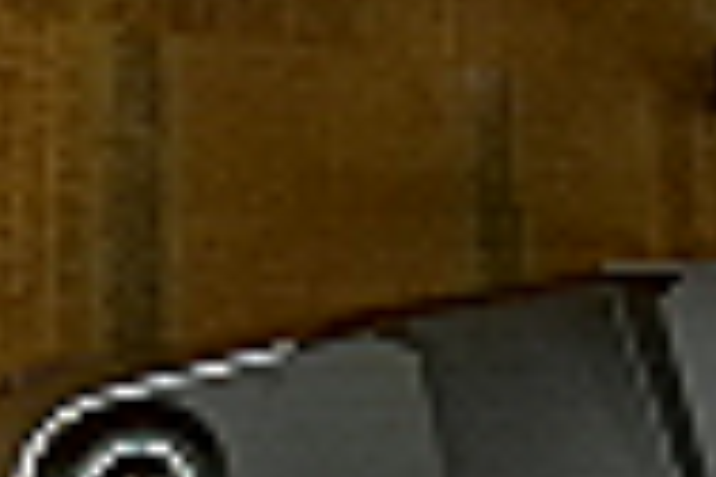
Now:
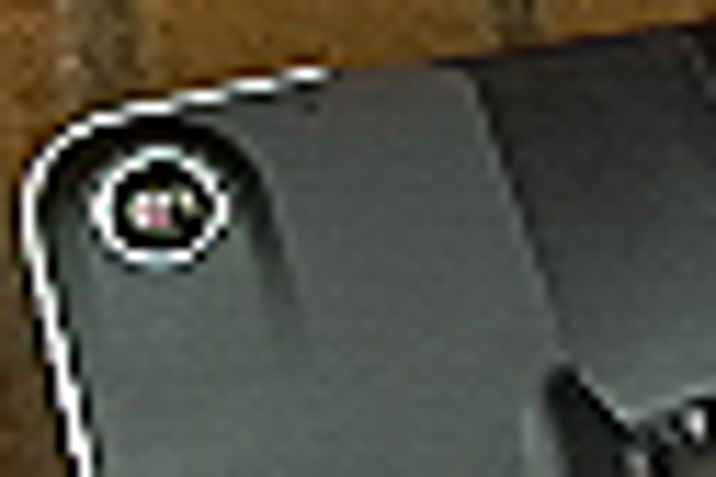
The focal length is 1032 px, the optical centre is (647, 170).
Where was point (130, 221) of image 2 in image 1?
out of view
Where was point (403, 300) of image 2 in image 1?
out of view
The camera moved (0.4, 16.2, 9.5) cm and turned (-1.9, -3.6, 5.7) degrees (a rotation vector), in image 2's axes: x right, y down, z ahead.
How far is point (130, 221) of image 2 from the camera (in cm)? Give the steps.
Match in image 1: out of view, so can't triangulate
Estimated depth ≈ 47.3 cm
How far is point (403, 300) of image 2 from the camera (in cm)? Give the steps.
Match in image 1: out of view, so can't triangulate
Estimated depth ≈ 51.3 cm
